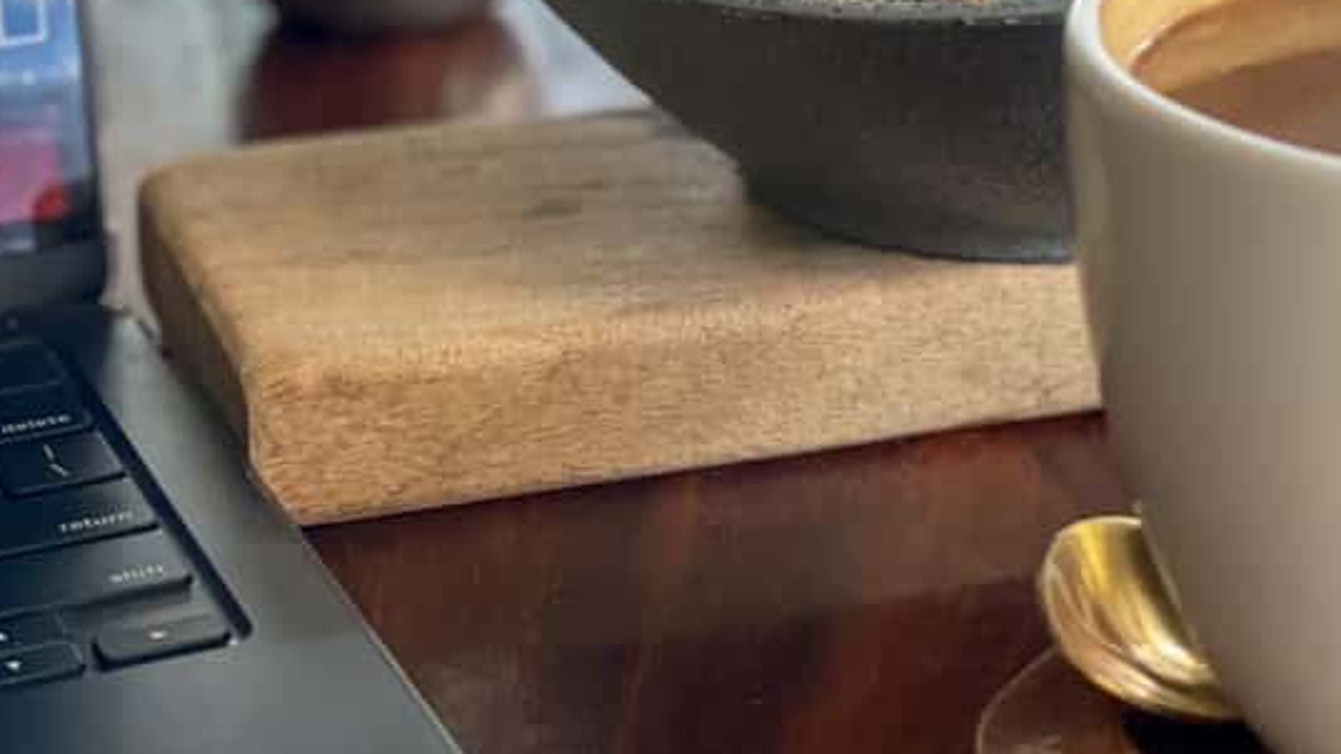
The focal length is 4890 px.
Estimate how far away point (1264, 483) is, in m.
0.537
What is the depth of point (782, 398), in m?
0.669
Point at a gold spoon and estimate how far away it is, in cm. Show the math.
Position in the image: (1124, 622)
Endpoints: (1060, 535), (1207, 720)
Size in pixels = √((1207 − 1060)² + (720 − 535)²) = 236 px
Real size ≈ 2.8 cm
Depth = focal length × real size ÷ size in pixels = 4890 × 2.8 ÷ 236 = 58.0 cm
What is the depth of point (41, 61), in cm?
69.6
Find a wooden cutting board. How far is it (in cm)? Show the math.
Position in the image: (560, 315)
Endpoints: (148, 285), (1085, 345)
Size in pixels = √((1085 − 148)² + (345 − 285)²) = 939 px
Real size ≈ 12.9 cm
Depth = focal length × real size ÷ size in pixels = 4890 × 12.9 ÷ 939 = 67.2 cm
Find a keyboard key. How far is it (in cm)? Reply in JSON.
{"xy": [31, 585], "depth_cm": 61.3}
